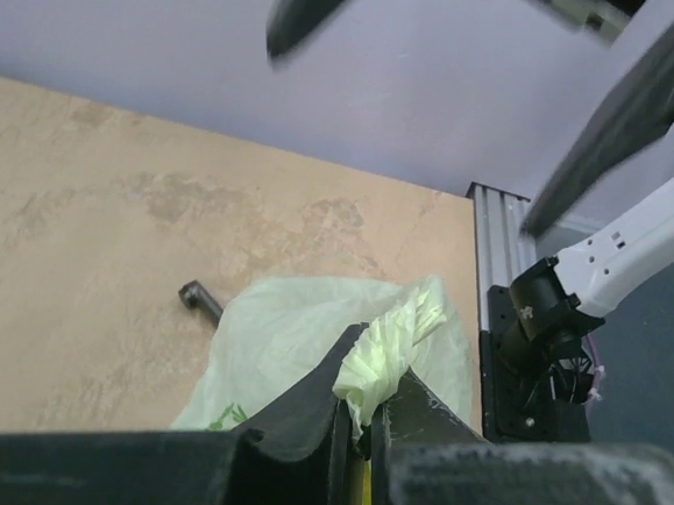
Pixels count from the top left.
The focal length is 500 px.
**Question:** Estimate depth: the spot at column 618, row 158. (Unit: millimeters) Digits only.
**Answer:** 124

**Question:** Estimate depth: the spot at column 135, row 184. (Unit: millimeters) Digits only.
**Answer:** 655

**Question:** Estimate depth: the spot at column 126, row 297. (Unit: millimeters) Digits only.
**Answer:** 551

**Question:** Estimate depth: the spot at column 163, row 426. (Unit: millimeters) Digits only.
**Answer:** 472

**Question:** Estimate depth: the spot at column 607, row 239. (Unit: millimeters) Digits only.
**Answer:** 437

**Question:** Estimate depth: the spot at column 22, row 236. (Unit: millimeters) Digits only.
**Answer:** 578

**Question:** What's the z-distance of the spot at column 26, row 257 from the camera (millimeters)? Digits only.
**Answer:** 562

